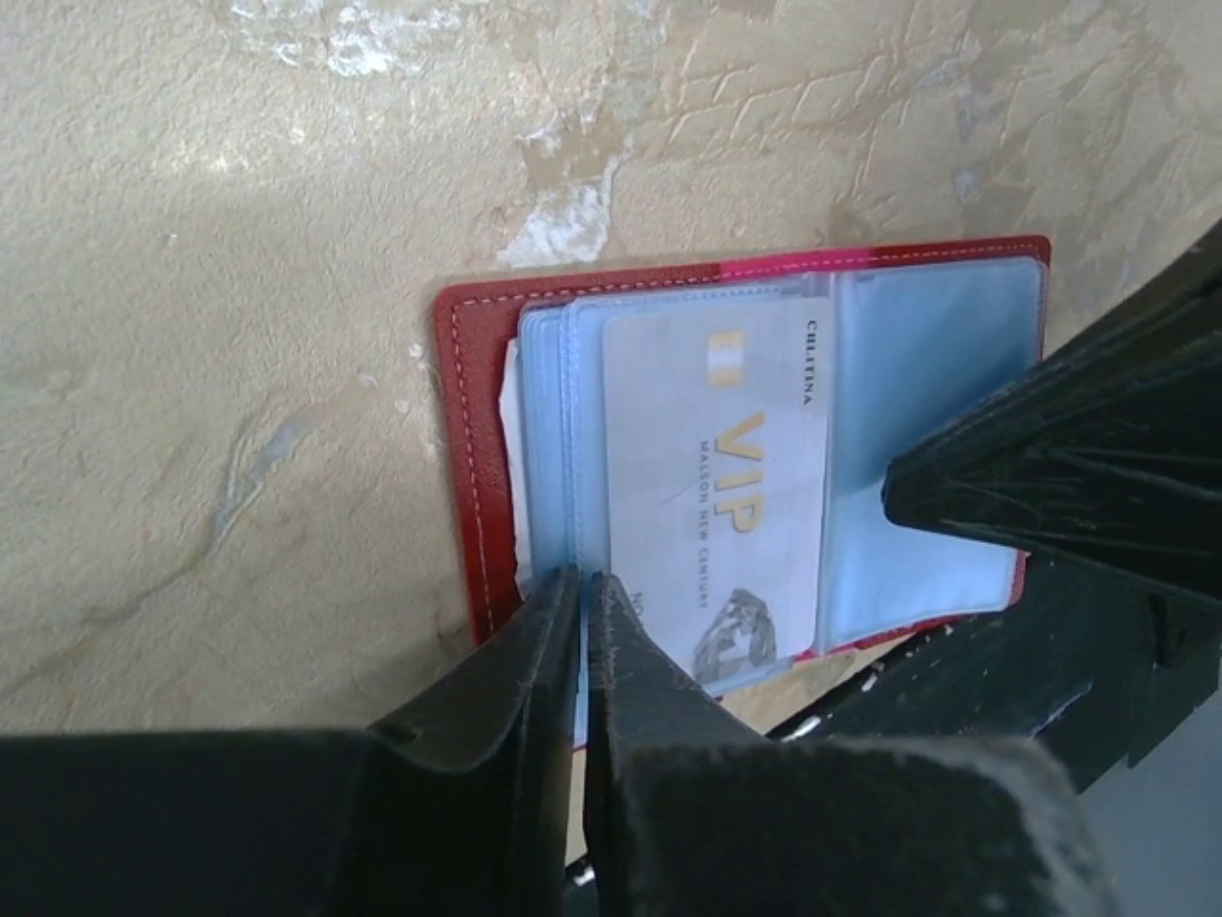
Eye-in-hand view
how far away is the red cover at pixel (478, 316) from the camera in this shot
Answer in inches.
Depth: 5 inches.

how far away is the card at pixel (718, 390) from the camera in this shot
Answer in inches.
Depth: 6 inches.

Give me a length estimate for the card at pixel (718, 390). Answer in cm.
Probably 8 centimeters.

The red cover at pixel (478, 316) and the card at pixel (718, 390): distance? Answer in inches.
That's roughly 2 inches.

